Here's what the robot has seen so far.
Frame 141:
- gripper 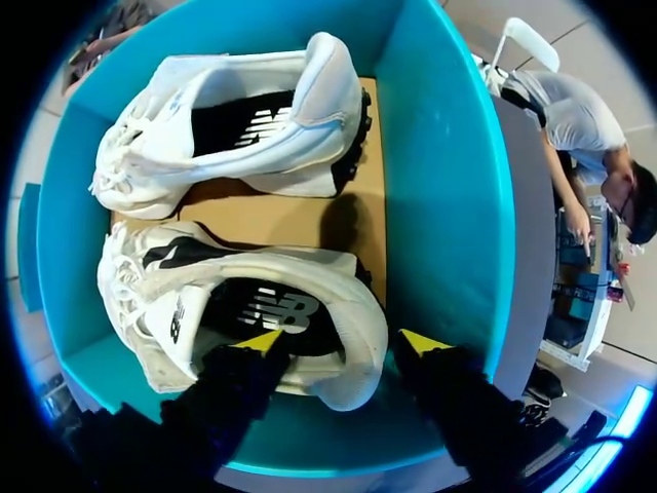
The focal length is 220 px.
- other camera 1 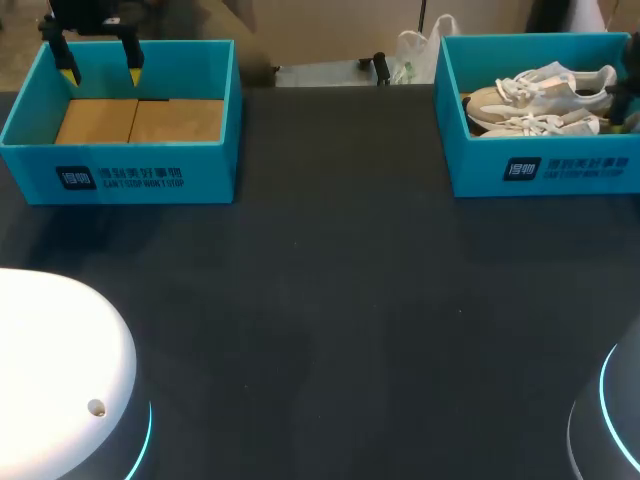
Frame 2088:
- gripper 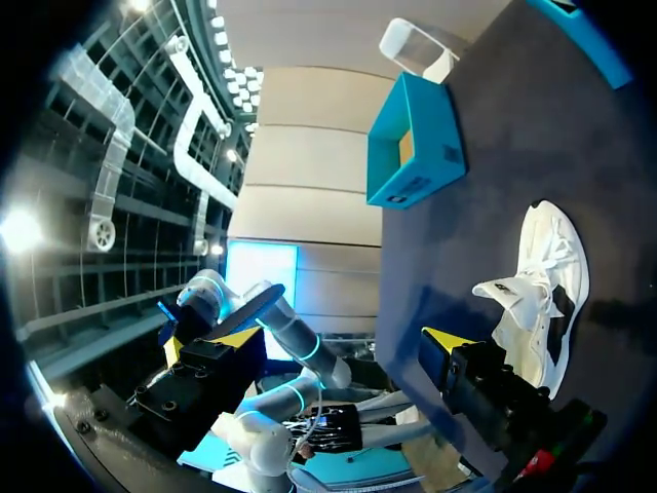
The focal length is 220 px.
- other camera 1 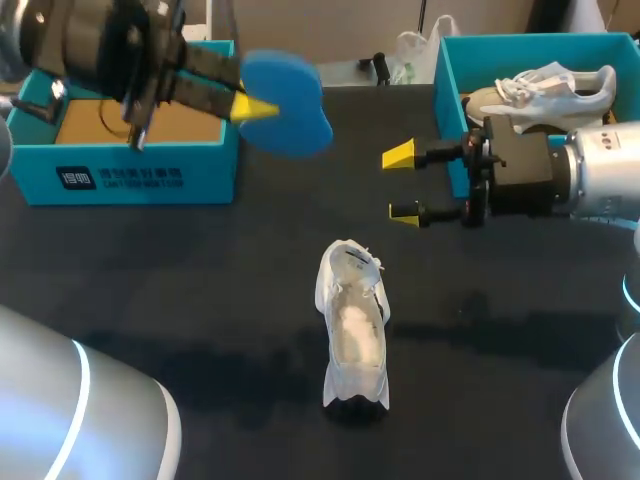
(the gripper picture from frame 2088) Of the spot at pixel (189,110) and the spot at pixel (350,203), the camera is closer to the spot at pixel (350,203).
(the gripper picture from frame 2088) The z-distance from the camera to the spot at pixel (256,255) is 1.776 metres.
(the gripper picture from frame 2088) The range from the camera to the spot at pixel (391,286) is 0.832 metres.
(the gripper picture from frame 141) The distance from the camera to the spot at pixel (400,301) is 0.165 metres.
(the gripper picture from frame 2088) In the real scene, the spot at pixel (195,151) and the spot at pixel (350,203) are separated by 4.849 metres, point to point.
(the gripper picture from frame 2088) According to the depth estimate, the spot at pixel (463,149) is 0.411 metres from the camera.
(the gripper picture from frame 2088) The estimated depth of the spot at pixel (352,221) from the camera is 2.158 metres.
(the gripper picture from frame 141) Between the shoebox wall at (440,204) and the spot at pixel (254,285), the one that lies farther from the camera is the spot at pixel (254,285).
